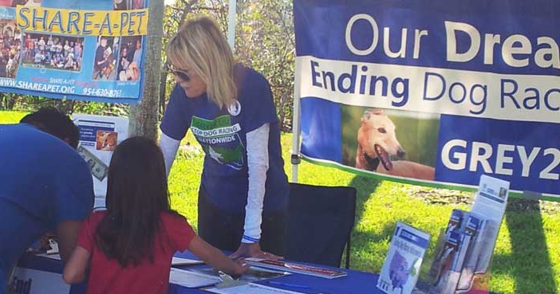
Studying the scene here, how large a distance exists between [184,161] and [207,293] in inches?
241

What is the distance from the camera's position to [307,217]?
151 inches

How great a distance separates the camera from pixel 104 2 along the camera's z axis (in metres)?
4.48

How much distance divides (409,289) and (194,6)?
7.34m

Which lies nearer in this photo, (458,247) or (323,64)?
(458,247)

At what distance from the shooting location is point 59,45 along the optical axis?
15.2 ft

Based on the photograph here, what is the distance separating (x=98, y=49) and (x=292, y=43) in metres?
4.37

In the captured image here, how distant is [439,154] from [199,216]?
1577 mm

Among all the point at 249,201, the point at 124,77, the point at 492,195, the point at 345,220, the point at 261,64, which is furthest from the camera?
the point at 261,64

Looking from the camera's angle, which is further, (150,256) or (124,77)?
(124,77)

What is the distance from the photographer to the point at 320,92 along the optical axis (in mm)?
4259

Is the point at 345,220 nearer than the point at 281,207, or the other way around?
the point at 281,207

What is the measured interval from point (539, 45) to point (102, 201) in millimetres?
2187

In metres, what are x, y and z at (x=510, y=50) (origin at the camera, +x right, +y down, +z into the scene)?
(1.12, -0.47, 3.88)

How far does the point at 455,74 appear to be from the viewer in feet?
13.0

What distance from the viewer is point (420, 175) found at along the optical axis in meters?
4.12

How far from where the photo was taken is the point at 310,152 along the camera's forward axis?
4362 millimetres

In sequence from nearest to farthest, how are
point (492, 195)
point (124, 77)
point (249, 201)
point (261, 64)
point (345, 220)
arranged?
point (492, 195)
point (249, 201)
point (345, 220)
point (124, 77)
point (261, 64)

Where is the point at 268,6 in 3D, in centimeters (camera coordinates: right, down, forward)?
(-13, -155, 876)

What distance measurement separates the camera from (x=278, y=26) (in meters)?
8.77

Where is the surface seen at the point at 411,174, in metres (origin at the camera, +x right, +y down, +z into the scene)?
(0.68, 0.14, 4.15)

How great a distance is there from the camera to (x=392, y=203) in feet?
22.0

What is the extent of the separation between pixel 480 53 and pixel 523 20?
0.84ft
